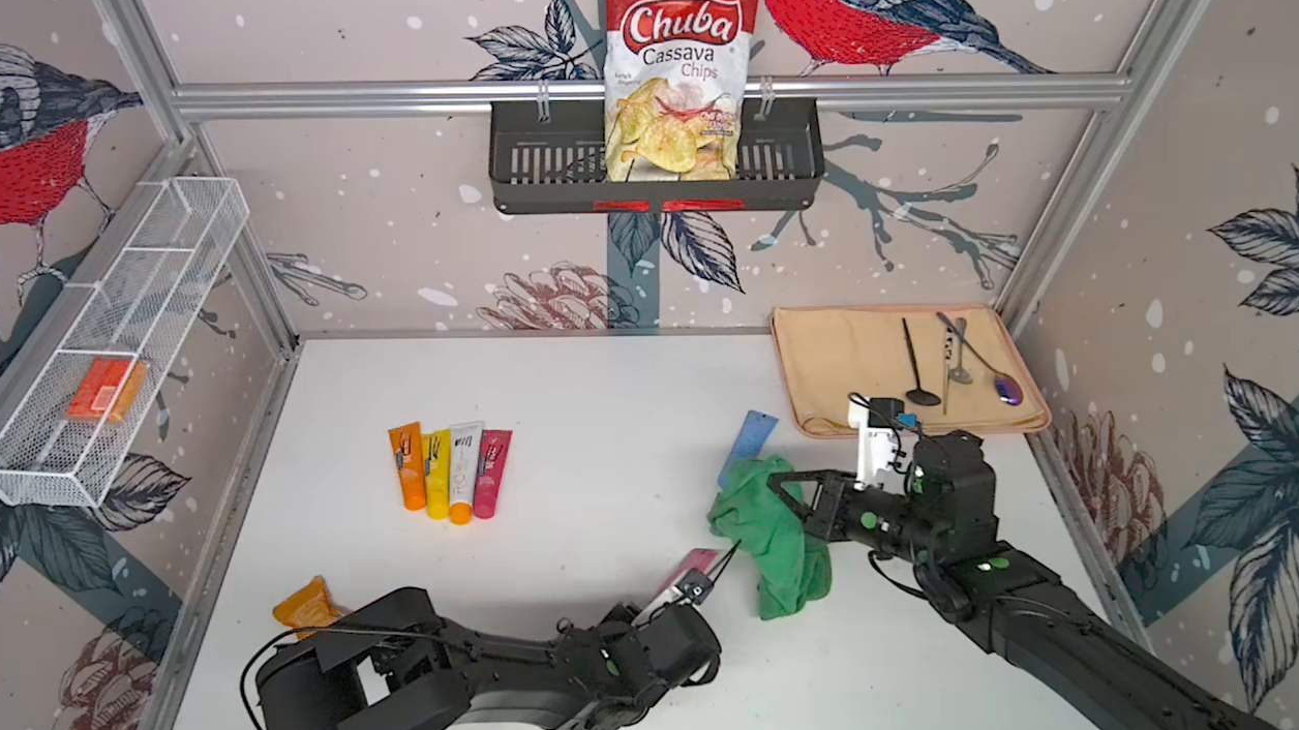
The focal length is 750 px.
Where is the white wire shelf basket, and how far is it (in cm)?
(171, 240), 91.2 cm
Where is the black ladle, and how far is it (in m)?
(920, 396), 1.142 m
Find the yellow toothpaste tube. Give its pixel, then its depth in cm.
(436, 446), 108.2 cm
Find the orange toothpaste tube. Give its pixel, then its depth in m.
(408, 442), 1.087 m
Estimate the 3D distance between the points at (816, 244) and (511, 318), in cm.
50.9
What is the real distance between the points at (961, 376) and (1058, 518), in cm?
24.6
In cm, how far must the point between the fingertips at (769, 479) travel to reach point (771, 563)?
9.1
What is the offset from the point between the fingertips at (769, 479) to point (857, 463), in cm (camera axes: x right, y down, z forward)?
6.9, -2.4, -8.0
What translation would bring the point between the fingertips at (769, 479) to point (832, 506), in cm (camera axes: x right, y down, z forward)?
3.7, 1.5, -10.1
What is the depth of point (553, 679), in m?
0.586
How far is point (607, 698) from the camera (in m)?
0.623
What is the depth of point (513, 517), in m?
1.005
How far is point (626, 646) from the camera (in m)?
0.699
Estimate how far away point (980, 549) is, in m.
0.657
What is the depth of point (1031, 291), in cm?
118.5
